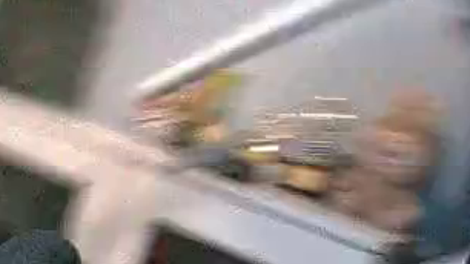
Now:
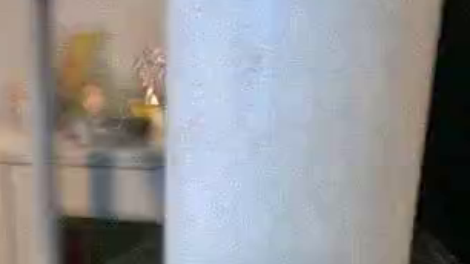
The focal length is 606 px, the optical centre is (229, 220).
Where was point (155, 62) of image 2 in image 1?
[278, 116]
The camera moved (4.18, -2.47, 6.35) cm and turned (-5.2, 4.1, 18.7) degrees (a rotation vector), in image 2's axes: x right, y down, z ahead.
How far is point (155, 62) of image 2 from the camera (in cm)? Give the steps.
Match in image 1: (278, 116)
Lens distortion: small
Without the rotation = (278, 116) rotated by (5.2, -4.1, -18.7) degrees = (190, 56)
Disparity in x = 190 - 155 = 35 px
Pixels from centre = 190 - 229 = -39 px
Depth = (focal length * move right - pixels from centre * move ahead) / disparity = (606 * 4.18 - (-39) * 6.35) / 35 = (2533.08 - (-247.65)) / 35 = 2780.73 / 35 = 79.4 cm
